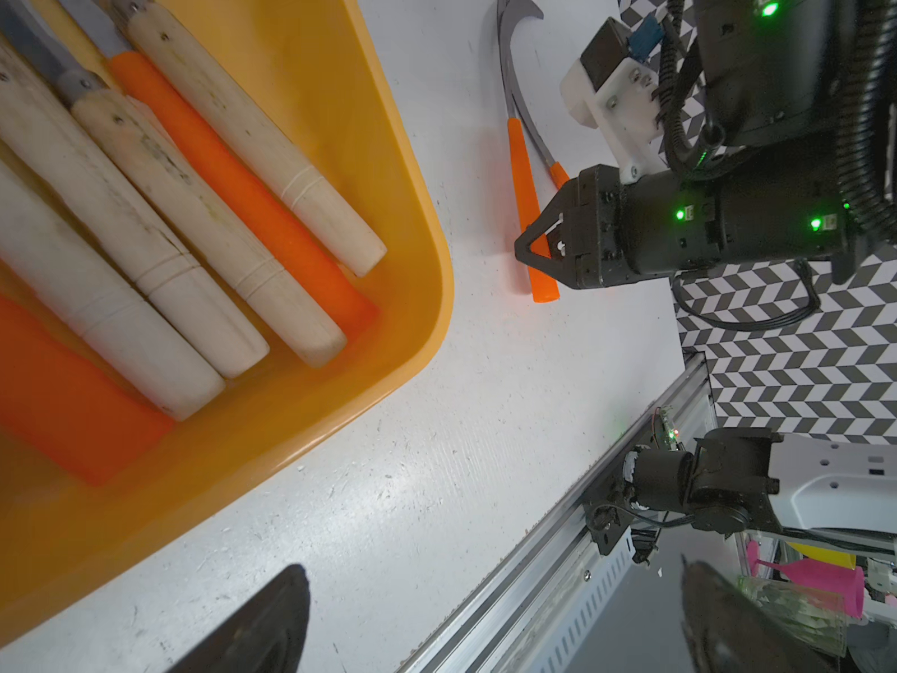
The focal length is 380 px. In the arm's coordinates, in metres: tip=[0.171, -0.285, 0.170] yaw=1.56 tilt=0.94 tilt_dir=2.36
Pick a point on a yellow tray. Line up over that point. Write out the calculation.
Yellow tray: at (27, 538)
Spot straight below the gripper: (277, 486)
Offset right in the image ≈ -0.086 m
Offset up in the image ≈ -0.004 m
Image right, in the arm's axes = (cos(yaw), sin(yaw)) = (cos(1.56), sin(1.56)) = (0.011, 1.000)
Image up, in the arm's axes = (-sin(yaw), cos(yaw)) = (-1.000, 0.011)
Move = offset right × image right + offset up × image up = -0.086 × (0.011, 1.000) + (-0.004) × (-1.000, 0.011) = (0.003, -0.086) m
Goal = tip + move = (0.171, -0.285) + (0.003, -0.086) = (0.174, -0.371) m
Distance to move = √(0.003² + (-0.086)²) = 0.086 m
Lined up already (within 0.02 m)? 0.086 ≥ 0.02, so no
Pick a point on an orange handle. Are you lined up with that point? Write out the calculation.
Orange handle: at (237, 185)
Spot straight below the gripper: (277, 486)
Offset right in the image ≈ -0.035 m
Offset up in the image ≈ 0.133 m
Image right, in the arm's axes = (cos(yaw), sin(yaw)) = (cos(1.56), sin(1.56)) = (0.011, 1.000)
Image up, in the arm's axes = (-sin(yaw), cos(yaw)) = (-1.000, 0.011)
Move = offset right × image right + offset up × image up = -0.035 × (0.011, 1.000) + 0.133 × (-1.000, 0.011) = (-0.133, -0.034) m
Goal = tip + move = (0.171, -0.285) + (-0.133, -0.034) = (0.038, -0.319) m
Distance to move = √((-0.133)² + (-0.034)²) = 0.137 m
Lined up (within 0.02 m)? 0.137 ≥ 0.02, so no
